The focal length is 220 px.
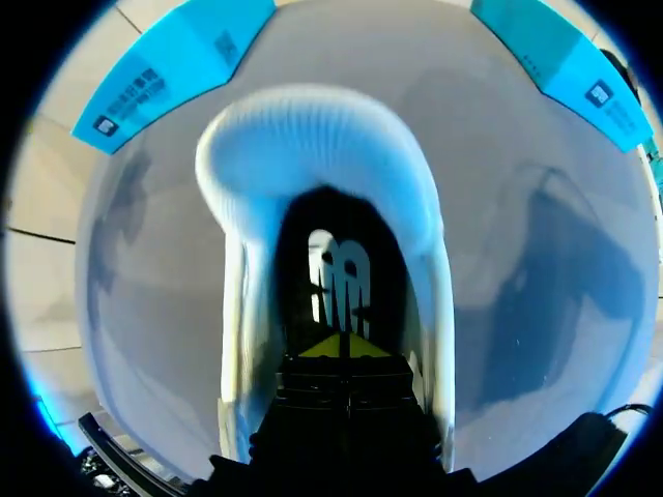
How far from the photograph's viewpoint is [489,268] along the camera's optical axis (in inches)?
5.17

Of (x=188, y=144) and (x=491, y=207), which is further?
(x=188, y=144)

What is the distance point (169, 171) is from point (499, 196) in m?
0.322

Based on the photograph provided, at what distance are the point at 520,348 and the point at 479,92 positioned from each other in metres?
0.242

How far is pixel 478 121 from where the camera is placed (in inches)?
5.56

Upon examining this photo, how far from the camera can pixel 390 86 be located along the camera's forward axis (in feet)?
0.499

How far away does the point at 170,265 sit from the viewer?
15.9 centimetres

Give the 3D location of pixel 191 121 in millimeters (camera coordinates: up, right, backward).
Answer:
(160, -186, -176)

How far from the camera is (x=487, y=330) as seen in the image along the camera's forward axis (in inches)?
5.02

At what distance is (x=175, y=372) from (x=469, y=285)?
0.281 metres

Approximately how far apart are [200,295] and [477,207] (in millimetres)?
229

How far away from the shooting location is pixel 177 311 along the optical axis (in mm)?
154

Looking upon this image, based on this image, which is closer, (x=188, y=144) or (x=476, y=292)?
(x=476, y=292)

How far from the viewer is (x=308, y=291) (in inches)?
4.15

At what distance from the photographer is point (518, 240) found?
0.427 feet

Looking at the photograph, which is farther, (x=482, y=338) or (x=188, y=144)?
(x=188, y=144)

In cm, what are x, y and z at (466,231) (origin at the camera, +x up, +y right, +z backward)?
(1.6, 8.5, -13.6)

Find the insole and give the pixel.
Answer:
(337, 271)
